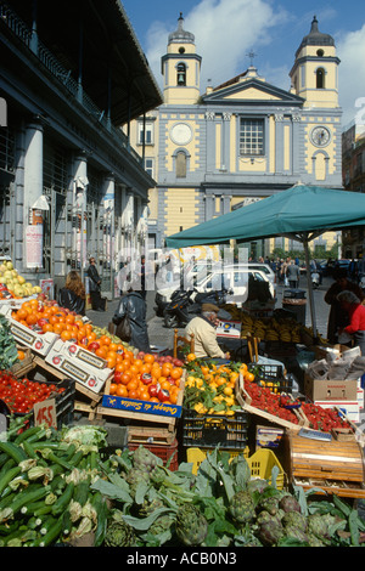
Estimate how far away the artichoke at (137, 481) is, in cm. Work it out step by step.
Edge pixels: (134, 468), (134, 493)
Actual size ≈ 15.7 cm
Apparent size = 493 − 468 = 25 px
Focal length ≈ 450 px
Distance from the camera = focal length × actual size ÷ apparent size = 450 × 15.7 ÷ 25 = 282.6 cm
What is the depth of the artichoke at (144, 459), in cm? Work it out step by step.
Edge pixels: (144, 447), (144, 471)
Actual size ≈ 16.5 cm
Apparent size = 471 − 447 = 24 px
Distance from the camera = focal length × actual size ÷ apparent size = 450 × 16.5 ÷ 24 = 309.4 cm
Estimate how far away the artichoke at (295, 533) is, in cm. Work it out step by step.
Edge pixels: (284, 530), (306, 537)
Actual size ≈ 12.5 cm
Apparent size = √((306 − 284)² + (537 − 530)²) = 23 px
Distance from the camera = focal length × actual size ÷ apparent size = 450 × 12.5 ÷ 23 = 244.6 cm
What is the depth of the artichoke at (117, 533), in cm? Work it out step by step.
Edge pixels: (105, 534), (134, 534)
Actual size ≈ 16.1 cm
Apparent size = 134 − 105 = 29 px
Distance from the camera = focal length × actual size ÷ apparent size = 450 × 16.1 ÷ 29 = 249.8 cm
